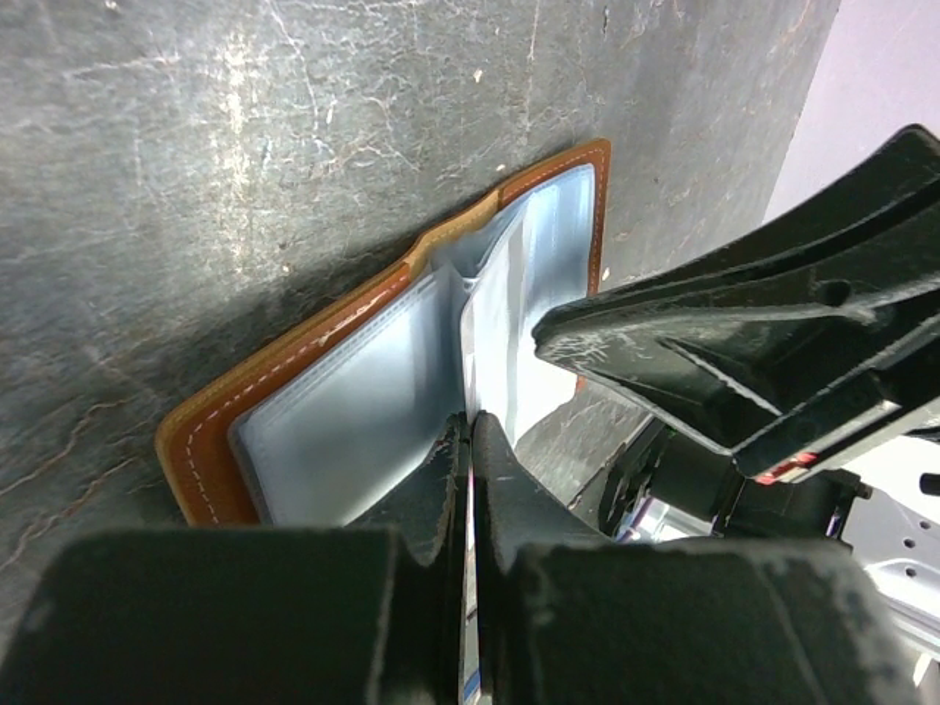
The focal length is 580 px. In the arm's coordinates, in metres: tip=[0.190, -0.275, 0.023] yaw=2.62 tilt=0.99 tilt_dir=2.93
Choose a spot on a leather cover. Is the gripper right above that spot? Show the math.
Leather cover: pixel (194, 448)
Spot straight below the gripper: (417, 405)
Gap right in the picture ≈ -0.061 m
Gap up in the picture ≈ 0.035 m (measured in the arm's xy plane; from this camera angle, the point appears below the landing spot)
Picture right, in the arm's axes = (cos(yaw), sin(yaw)) = (cos(2.62), sin(2.62)) = (-0.867, 0.498)
Picture up, in the arm's axes = (-sin(yaw), cos(yaw)) = (-0.498, -0.867)
Move = gap right × picture right + gap up × picture up = -0.061 × (-0.867, 0.498) + 0.035 × (-0.498, -0.867) = (0.035, -0.061) m
Target = tip + move = (0.190, -0.275) + (0.035, -0.061) = (0.225, -0.336) m
Distance to move = √(0.035² + (-0.061)²) = 0.070 m
Lined up (within 0.02 m)? 0.070 ≥ 0.02, so no
